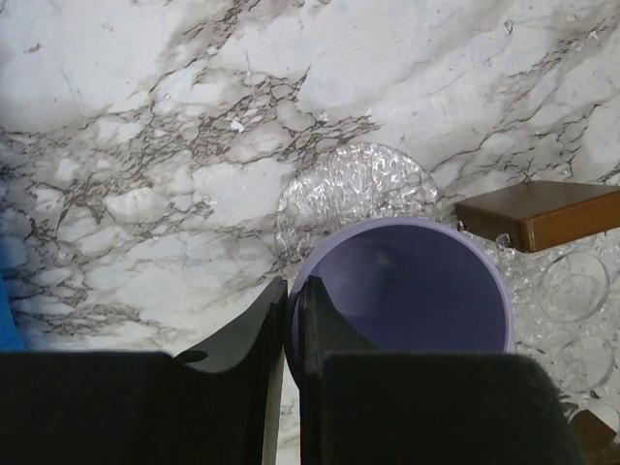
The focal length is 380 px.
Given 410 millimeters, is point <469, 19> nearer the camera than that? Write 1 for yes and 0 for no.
1
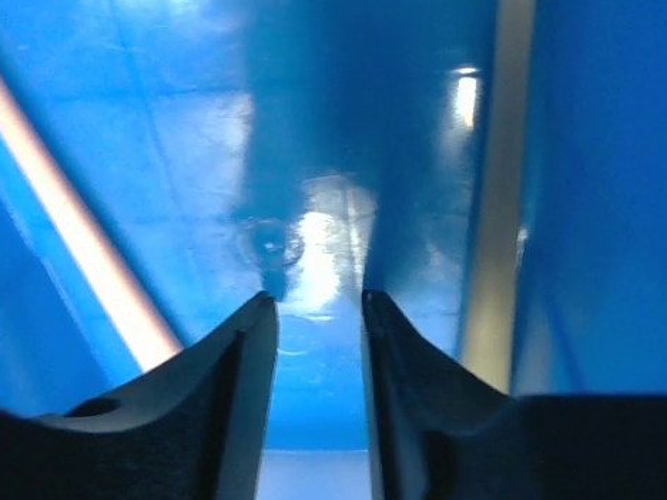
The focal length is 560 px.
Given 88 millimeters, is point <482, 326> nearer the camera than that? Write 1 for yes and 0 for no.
0
